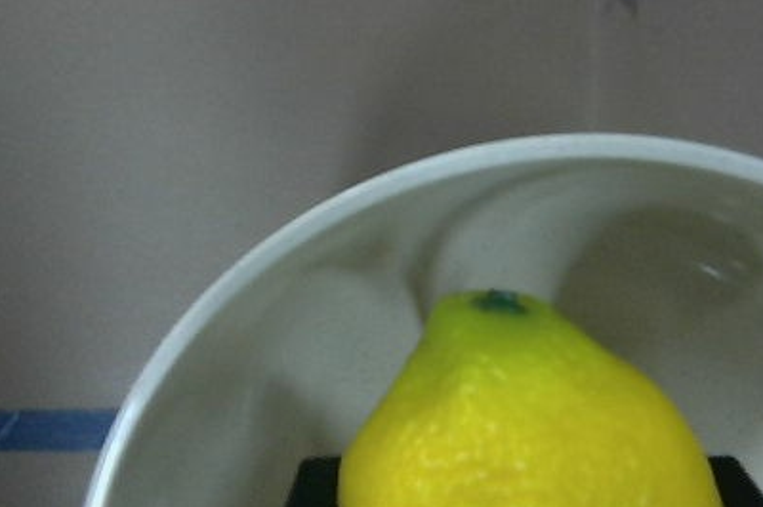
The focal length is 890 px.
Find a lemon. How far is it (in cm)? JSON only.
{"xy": [527, 486], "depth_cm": 12.3}
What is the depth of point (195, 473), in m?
0.156
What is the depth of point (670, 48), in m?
0.189
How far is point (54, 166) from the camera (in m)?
0.196
